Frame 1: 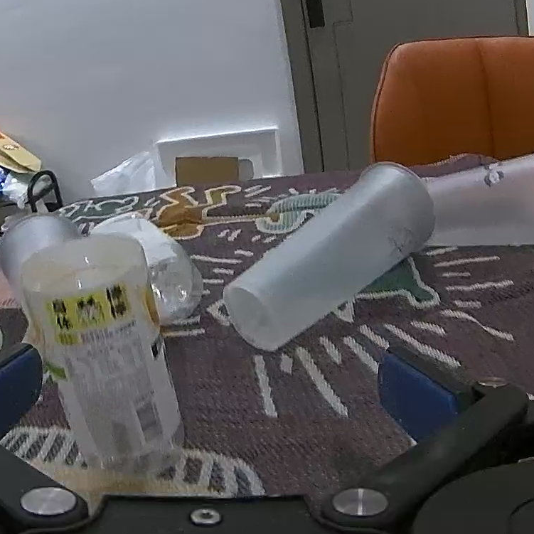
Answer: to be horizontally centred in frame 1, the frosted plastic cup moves left.
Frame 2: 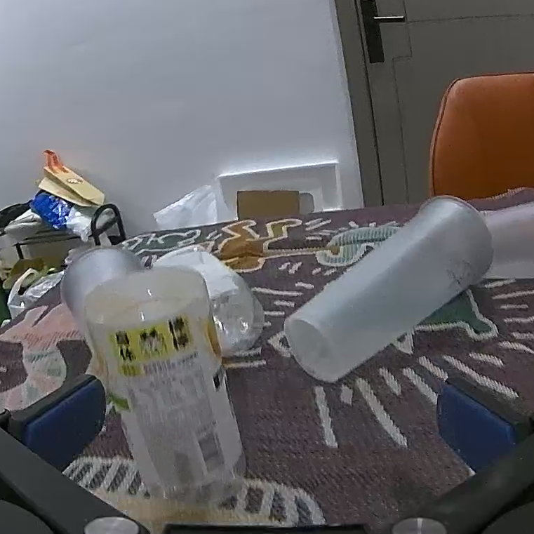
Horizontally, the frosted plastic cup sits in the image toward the right.
